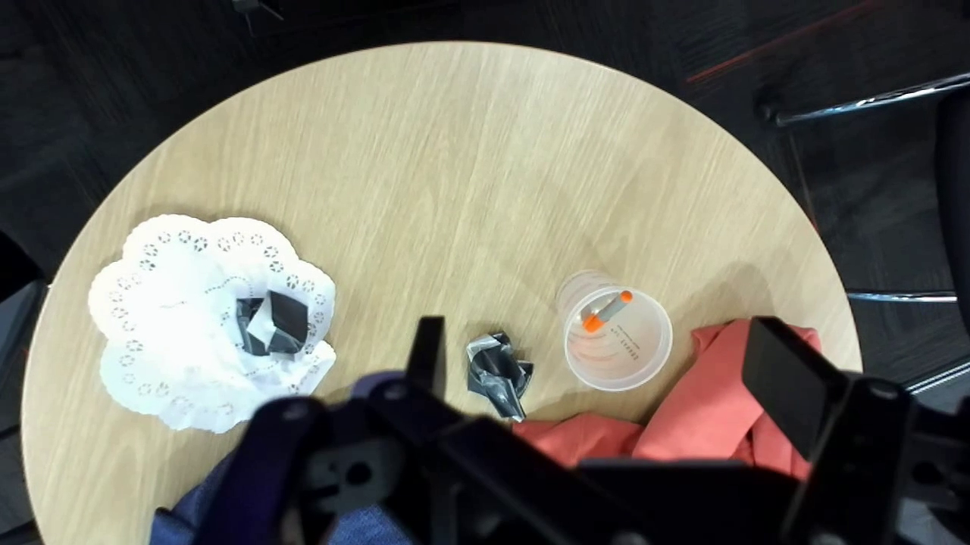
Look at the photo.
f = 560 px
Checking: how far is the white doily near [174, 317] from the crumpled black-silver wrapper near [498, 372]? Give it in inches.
12.5 inches
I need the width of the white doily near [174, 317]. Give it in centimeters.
22.3 centimeters
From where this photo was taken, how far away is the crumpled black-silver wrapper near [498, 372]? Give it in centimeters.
54.4 centimeters
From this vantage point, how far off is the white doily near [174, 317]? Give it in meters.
0.536 meters
